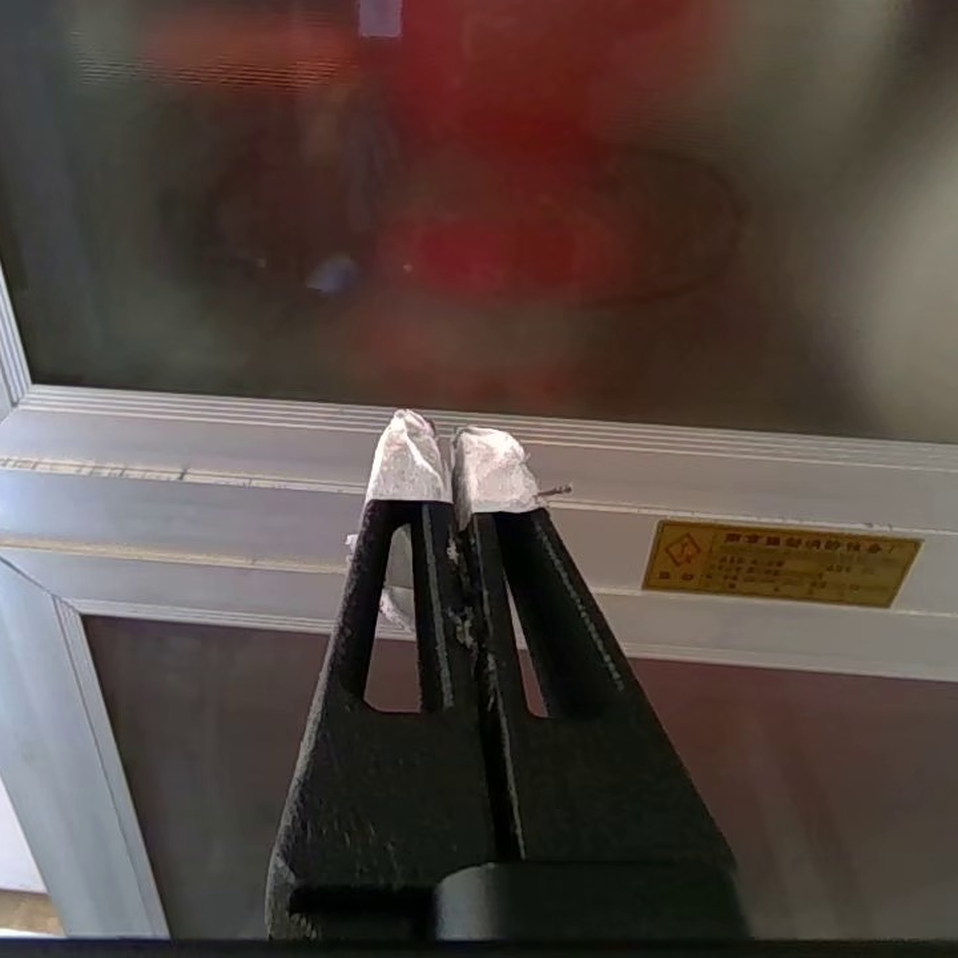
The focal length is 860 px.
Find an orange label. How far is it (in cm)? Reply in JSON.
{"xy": [779, 564], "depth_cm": 32.0}
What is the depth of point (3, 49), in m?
0.259
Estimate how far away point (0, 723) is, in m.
0.423
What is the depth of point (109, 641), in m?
0.378
